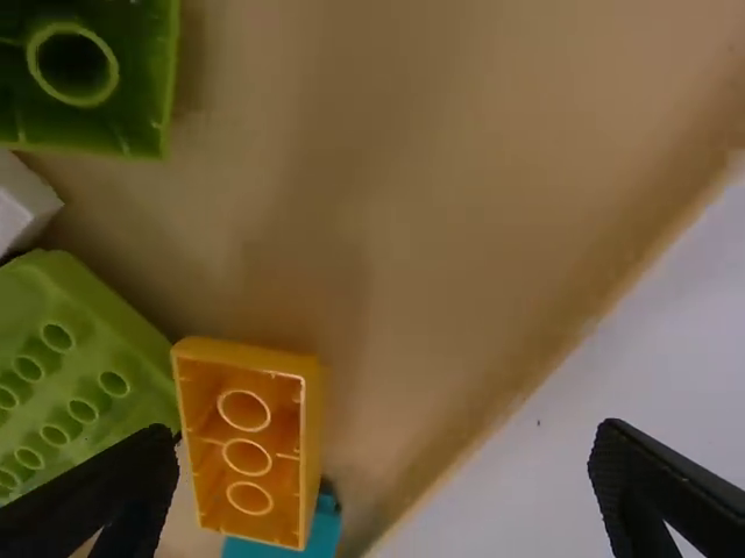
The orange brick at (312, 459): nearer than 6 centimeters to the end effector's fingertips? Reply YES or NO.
YES

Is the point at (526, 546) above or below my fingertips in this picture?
below

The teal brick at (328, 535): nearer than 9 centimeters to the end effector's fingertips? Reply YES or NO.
YES

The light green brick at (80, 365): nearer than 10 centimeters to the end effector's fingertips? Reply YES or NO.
YES

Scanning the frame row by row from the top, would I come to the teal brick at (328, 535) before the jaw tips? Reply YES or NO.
NO

